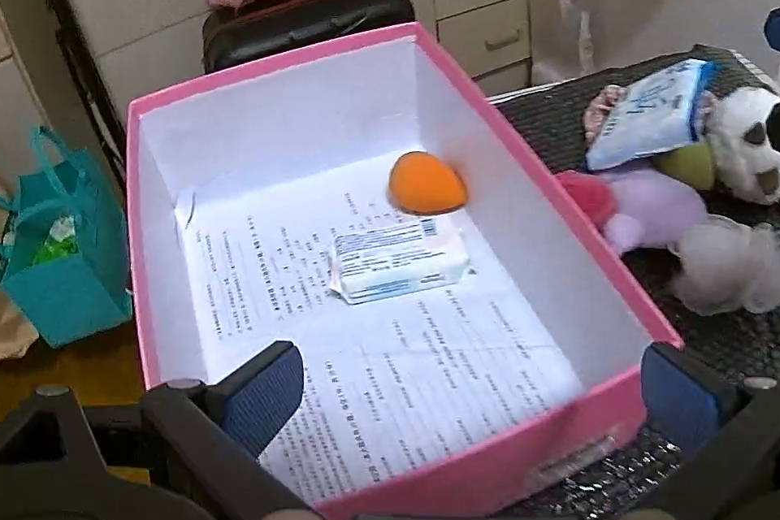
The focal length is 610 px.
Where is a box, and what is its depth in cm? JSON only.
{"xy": [451, 401], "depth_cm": 32.3}
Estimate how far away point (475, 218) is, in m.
0.41
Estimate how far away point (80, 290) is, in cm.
83.0
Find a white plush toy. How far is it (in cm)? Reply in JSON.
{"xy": [753, 171], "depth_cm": 39.9}
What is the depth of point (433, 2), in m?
1.27
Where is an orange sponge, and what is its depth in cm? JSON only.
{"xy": [424, 185], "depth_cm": 40.7}
